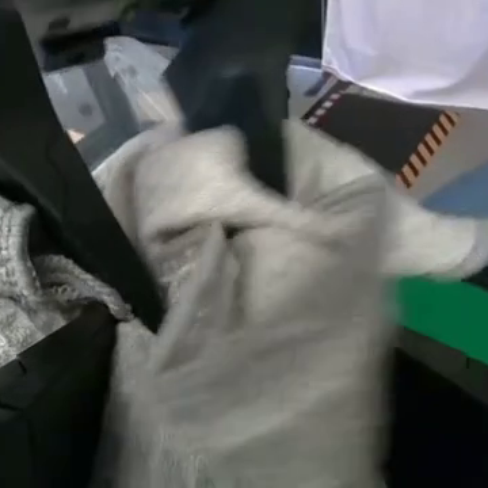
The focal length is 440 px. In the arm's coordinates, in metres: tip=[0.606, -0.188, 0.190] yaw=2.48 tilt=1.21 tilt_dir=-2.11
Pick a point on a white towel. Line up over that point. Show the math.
White towel: at (151, 355)
Spot straight below the gripper: (223, 324)
Gap right in the picture: about -0.010 m
Gap up in the picture: about -0.019 m
Picture right, in the arm's axes = (cos(yaw), sin(yaw)) = (cos(2.48), sin(2.48)) = (-0.789, 0.614)
Picture up, in the arm's axes = (-sin(yaw), cos(yaw)) = (-0.614, -0.789)
Move = gap right * picture right + gap up * picture up = -0.010 * (-0.789, 0.614) + (-0.019) * (-0.614, -0.789) = (0.020, 0.009) m
Goal = tip + move = (0.606, -0.188) + (0.020, 0.009) = (0.626, -0.179) m
Length of the move = sqrt(0.020^2 + 0.009^2) = 0.022 m
Already lined up (within 0.02 m)? 0.022 >= 0.02, so no
